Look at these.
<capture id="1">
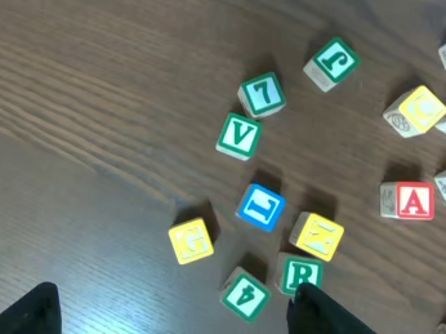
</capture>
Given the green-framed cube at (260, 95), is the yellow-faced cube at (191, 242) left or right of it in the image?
left
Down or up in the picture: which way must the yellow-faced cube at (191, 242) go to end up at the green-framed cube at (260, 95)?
up
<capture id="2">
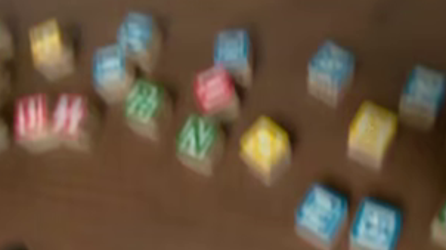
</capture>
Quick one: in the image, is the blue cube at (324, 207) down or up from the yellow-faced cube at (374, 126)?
down
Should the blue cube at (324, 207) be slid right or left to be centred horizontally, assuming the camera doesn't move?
left
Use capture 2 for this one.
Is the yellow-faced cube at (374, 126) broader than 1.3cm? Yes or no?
yes
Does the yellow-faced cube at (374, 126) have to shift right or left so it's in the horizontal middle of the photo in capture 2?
left
